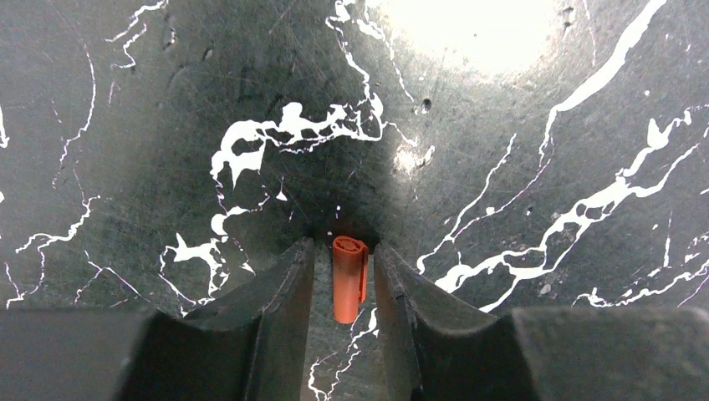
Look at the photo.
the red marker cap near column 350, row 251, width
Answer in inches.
~0.6 in
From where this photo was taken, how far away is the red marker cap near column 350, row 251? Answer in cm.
~14.1 cm
